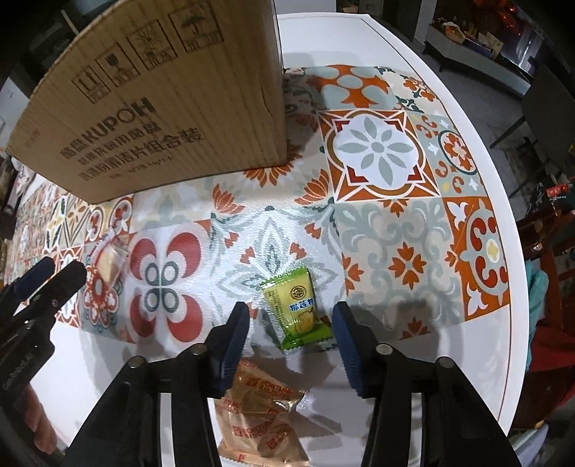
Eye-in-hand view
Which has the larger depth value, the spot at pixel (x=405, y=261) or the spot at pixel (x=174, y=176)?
the spot at pixel (x=174, y=176)
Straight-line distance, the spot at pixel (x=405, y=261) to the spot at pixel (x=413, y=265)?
0.7 cm
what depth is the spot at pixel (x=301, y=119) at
17.2 cm
